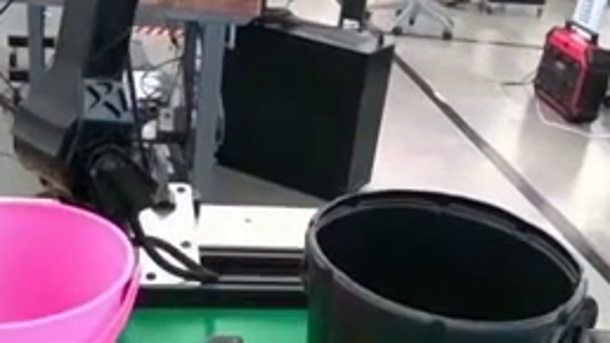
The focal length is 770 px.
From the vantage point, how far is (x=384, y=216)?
1.796 ft

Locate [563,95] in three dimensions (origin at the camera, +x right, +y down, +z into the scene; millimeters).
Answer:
(1401, -404, 4145)

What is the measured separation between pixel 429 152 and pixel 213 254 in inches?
112.13

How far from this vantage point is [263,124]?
111.96 inches

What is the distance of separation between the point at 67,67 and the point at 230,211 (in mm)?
263

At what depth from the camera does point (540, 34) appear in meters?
5.571

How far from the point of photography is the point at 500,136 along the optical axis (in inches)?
149.49

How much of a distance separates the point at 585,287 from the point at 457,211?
0.419 feet

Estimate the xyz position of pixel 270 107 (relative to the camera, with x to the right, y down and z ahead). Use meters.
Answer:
(-0.121, -0.224, 2.812)

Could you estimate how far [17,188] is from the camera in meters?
2.490

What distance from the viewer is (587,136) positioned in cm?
398.6

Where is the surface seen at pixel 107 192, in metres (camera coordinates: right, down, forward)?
(-0.144, 0.017, 0.566)

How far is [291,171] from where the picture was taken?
284.5cm

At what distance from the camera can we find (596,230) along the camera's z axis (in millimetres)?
2925

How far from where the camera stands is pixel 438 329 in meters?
0.403

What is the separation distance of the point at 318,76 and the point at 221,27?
0.799 m

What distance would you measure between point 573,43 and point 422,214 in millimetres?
3843

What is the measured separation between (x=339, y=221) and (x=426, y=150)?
3.002 metres
